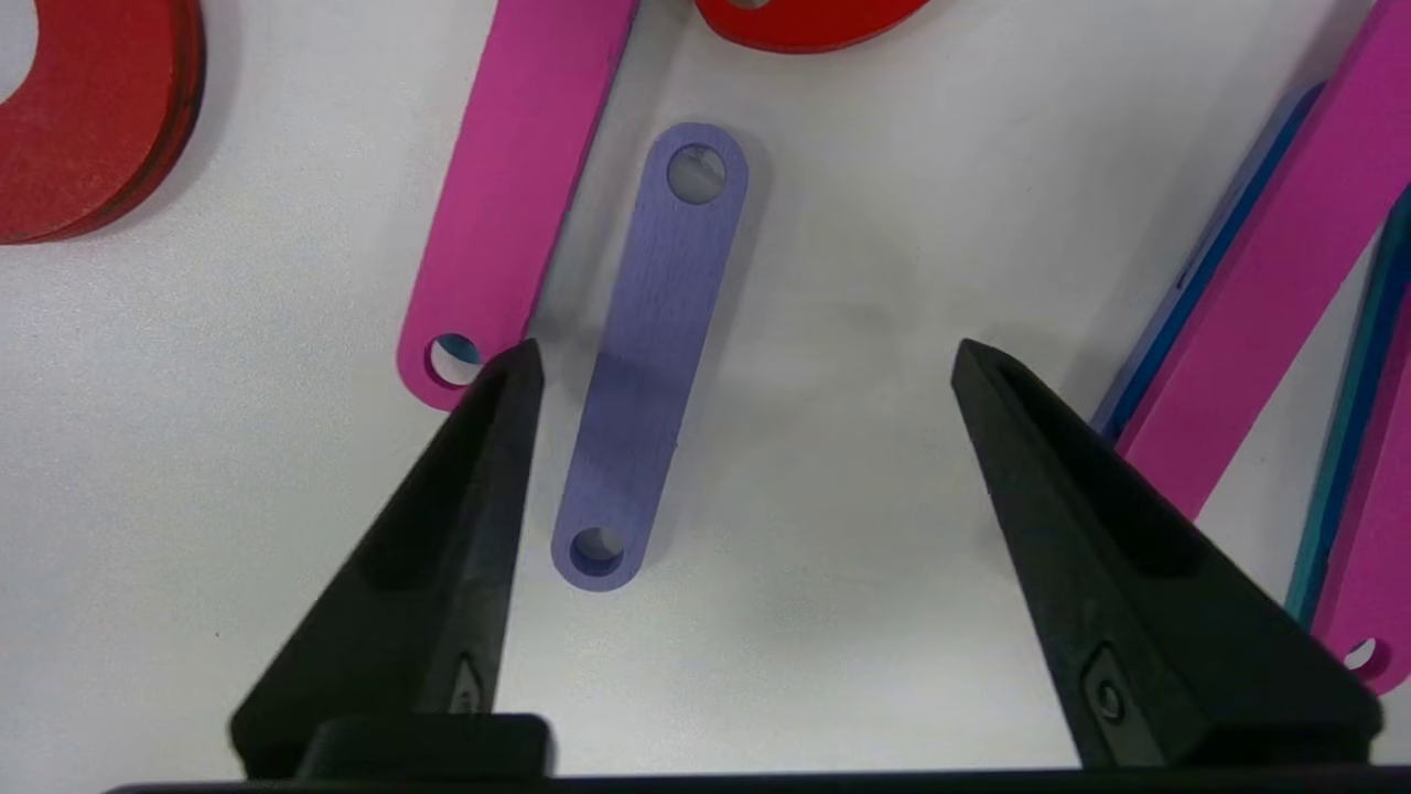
Query: If you cropped inward from the right edge of this photo, which would be cut off first, the long pink bar seen at (1345, 172) or the purple plastic bar seen at (678, 233)?
Result: the long pink bar
Query: Sweeping sideways from the photo's centre, which direction gets you to the edge without ever passing the long pink bar seen at (1345, 172), right or left?
Result: left
